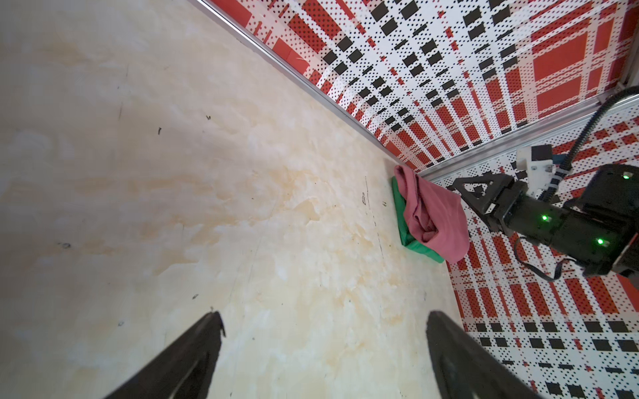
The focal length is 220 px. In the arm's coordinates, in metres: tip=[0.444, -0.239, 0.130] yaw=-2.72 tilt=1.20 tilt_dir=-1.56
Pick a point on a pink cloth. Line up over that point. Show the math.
Pink cloth: at (433, 213)
Going straight down, the gripper lands at: (204, 337)
Gap right in the picture ≈ 0.365 m
Gap up in the picture ≈ 0.202 m
Picture right, in the arm's axes = (cos(yaw), sin(yaw)) = (cos(-2.72), sin(-2.72)) = (-0.912, -0.409)
Picture up, in the arm's axes = (-sin(yaw), cos(yaw)) = (0.409, -0.912)
Move = gap right * picture right + gap up * picture up = 0.365 * (-0.912, -0.409) + 0.202 * (0.409, -0.912) = (-0.250, -0.334) m
Goal = tip + move = (0.444, -0.239) + (-0.250, -0.334) = (0.194, -0.573) m
Distance to move = sqrt((-0.250)^2 + (-0.334)^2) = 0.417 m
Lined up already (within 0.02 m)? 0.417 >= 0.02, so no
